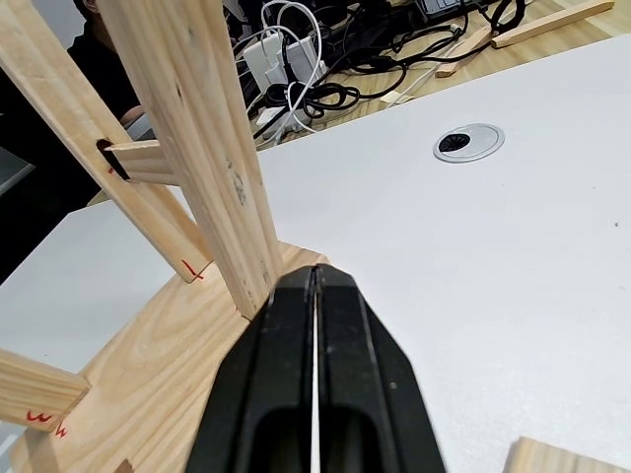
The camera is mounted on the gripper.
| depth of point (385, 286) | 20 centimeters. |
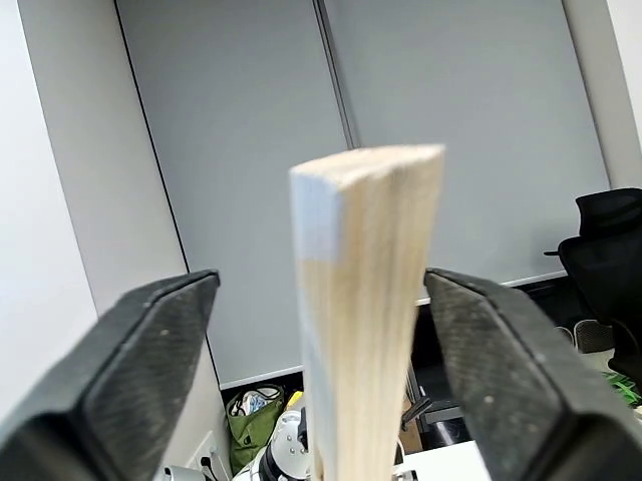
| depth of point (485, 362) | 6 centimeters. |
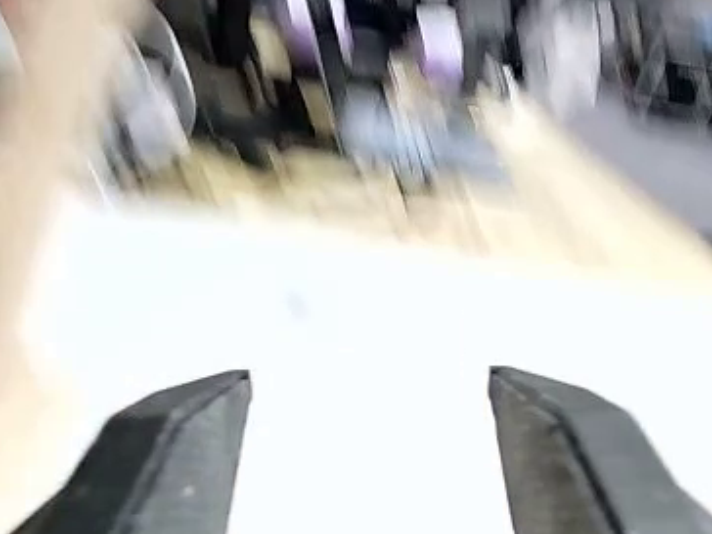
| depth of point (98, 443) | 7 centimeters. |
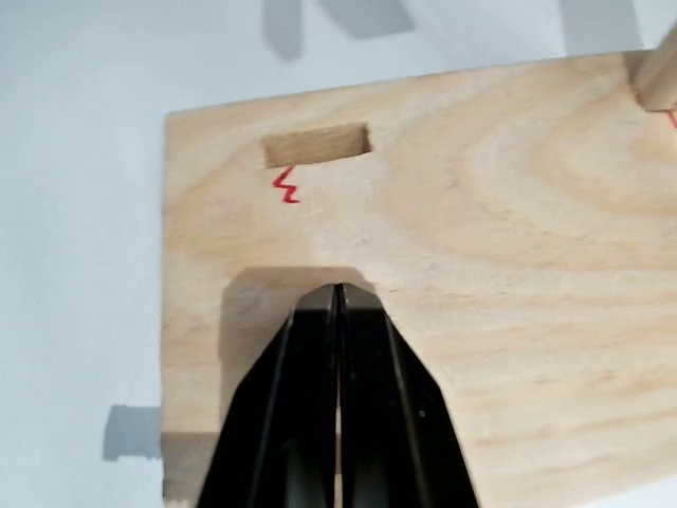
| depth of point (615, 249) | 11 centimeters. |
